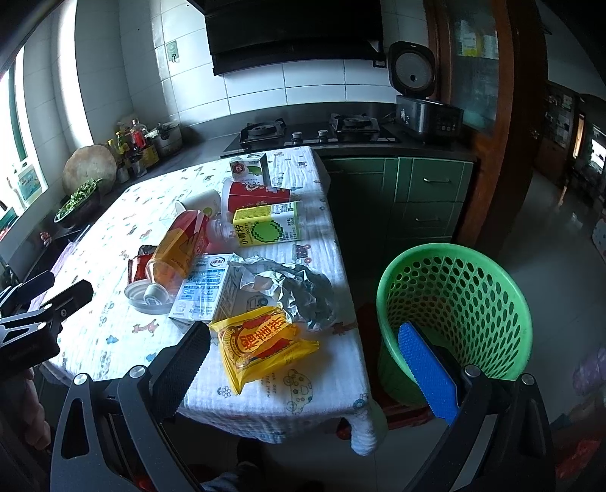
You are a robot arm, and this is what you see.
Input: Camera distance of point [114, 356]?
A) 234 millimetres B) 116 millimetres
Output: A)
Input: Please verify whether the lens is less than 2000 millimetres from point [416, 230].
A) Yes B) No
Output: A)
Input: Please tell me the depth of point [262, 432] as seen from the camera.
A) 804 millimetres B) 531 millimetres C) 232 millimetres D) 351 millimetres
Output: C)
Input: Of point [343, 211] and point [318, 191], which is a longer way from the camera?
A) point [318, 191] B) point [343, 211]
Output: B)
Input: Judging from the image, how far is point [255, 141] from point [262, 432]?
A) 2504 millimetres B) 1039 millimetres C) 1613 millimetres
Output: B)
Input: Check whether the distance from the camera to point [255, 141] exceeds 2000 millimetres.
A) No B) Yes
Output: A)
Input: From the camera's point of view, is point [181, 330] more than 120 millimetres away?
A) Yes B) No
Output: A)
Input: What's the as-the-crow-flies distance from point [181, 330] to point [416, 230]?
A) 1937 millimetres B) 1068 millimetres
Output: B)
